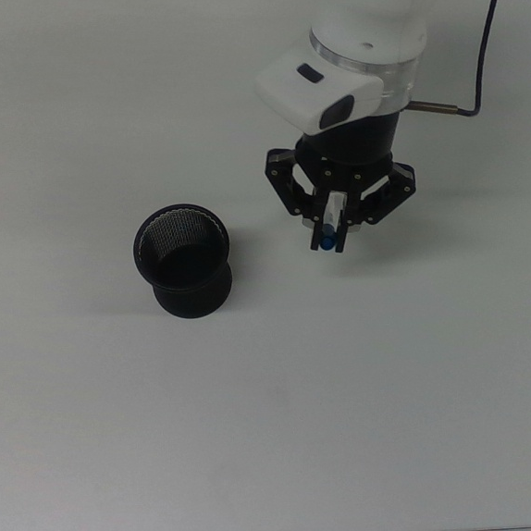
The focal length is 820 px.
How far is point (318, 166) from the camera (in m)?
0.699
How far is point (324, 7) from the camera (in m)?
0.591
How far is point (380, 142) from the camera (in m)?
0.656
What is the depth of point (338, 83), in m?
0.591
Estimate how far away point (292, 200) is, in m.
0.725
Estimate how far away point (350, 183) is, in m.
0.708
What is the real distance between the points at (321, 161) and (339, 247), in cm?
10.6
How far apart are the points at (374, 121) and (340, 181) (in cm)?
8.8
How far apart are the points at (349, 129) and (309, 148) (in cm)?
6.0
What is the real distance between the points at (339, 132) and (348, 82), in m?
0.061
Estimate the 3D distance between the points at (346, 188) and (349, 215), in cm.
3.1
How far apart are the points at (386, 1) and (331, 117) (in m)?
0.091
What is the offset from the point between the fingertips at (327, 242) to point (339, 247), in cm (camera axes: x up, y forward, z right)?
-0.4, -1.2, 1.2
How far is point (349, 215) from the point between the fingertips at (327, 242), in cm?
5.4
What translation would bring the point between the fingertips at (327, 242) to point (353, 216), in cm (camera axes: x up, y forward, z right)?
2.6, -4.1, 2.4
